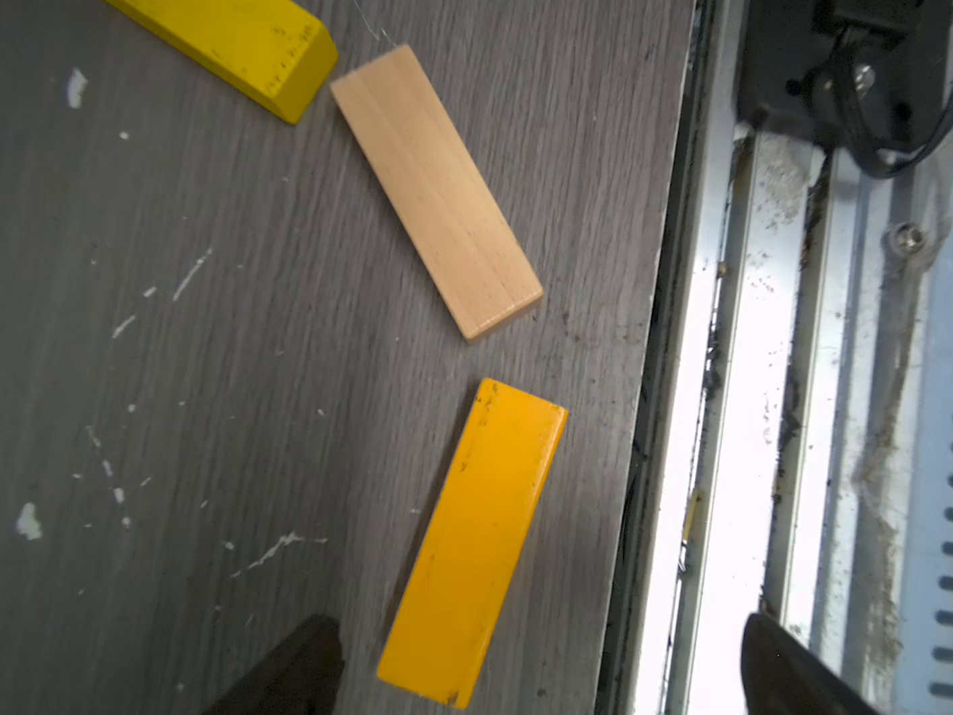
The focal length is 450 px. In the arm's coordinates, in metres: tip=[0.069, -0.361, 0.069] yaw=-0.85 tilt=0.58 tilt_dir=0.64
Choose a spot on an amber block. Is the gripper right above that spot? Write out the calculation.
Amber block: pixel (474, 545)
Spot straight below the gripper: (519, 566)
Error right in the image ≈ -0.014 m
Error up in the image ≈ 0.010 m
Image right, in the arm's axes = (cos(yaw), sin(yaw)) = (cos(-0.85), sin(-0.85)) = (0.660, -0.751)
Image up, in the arm's axes = (-sin(yaw), cos(yaw)) = (0.751, 0.660)
Move = error right × image right + error up × image up = -0.014 × (0.660, -0.751) + 0.010 × (0.751, 0.660) = (-0.002, 0.017) m
Goal = tip + move = (0.069, -0.361) + (-0.002, 0.017) = (0.067, -0.344) m
Distance to move = √((-0.002)² + 0.017²) = 0.017 m
Lined up (within 0.02 m)? 0.017 < 0.02, so yes
